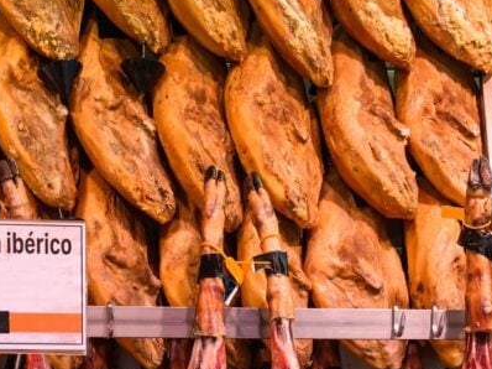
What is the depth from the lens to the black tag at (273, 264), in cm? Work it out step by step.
Opposite edges: (252, 261), (288, 261)
True size parallel to the image plane ~ 9.1 cm
Size in pixels = 288 - 252 = 36 px
Focal length ~ 1000 px
Depth = focal length * true size / size in pixels = 1000 * 9.1 / 36 = 252.8 cm
